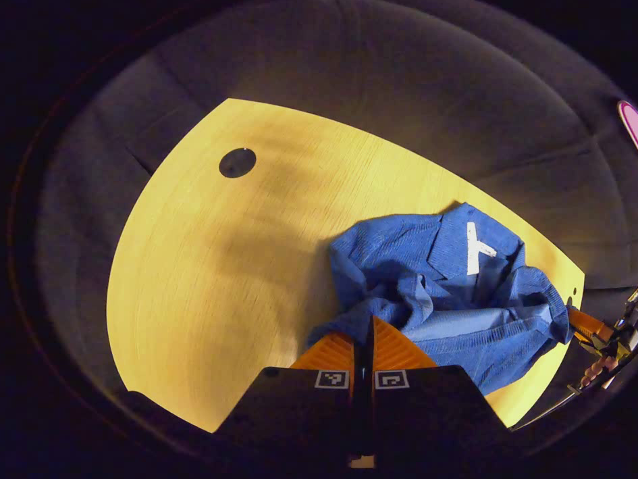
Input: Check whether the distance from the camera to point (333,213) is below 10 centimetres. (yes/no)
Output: no
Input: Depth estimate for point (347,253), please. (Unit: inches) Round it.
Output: roughly 9 inches
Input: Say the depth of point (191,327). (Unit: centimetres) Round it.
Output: roughly 25 centimetres
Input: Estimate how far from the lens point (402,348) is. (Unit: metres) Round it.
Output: roughly 0.09 metres
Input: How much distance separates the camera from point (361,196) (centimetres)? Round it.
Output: roughly 28 centimetres
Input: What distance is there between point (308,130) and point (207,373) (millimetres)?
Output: roughly 444 millimetres
